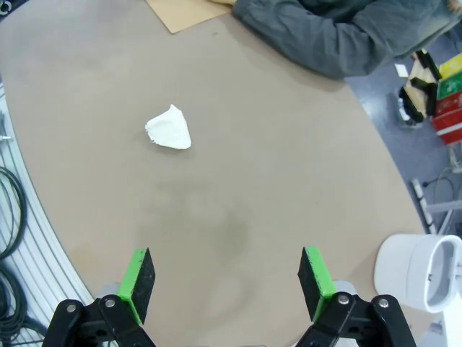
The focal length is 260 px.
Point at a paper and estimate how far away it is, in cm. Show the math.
Position in the image: (167, 129)
Opposite edges: (150, 138), (186, 123)
Size in pixels = sqrt((186 - 150)^2 + (138 - 123)^2) = 39 px
True size ≈ 5.7 cm
Depth = focal length * true size / size in pixels = 260 * 5.7 / 39 = 38.0 cm
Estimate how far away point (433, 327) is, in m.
0.464
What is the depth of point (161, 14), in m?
0.417
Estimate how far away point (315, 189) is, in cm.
42.7
